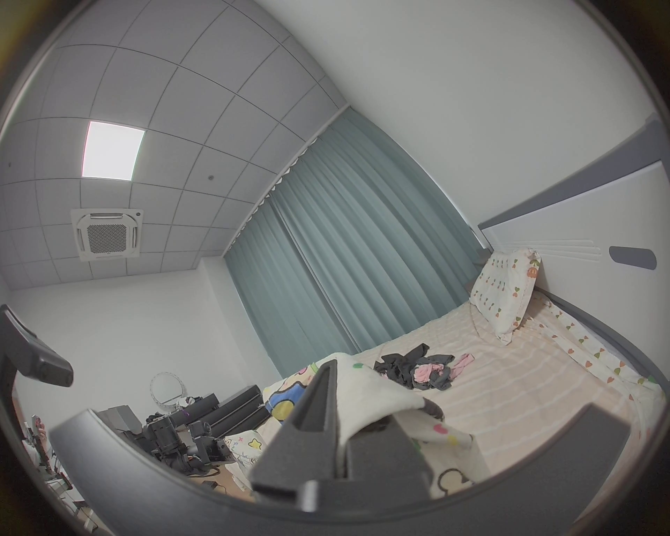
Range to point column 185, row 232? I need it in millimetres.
About 2148 millimetres.
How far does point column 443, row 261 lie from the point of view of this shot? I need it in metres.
About 1.56 metres.
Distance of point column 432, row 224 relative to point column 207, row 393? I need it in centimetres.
About 364 centimetres.
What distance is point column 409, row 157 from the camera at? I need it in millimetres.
About 1589 millimetres.
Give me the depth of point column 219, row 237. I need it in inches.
About 107 inches.
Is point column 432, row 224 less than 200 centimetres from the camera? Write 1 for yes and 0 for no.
1
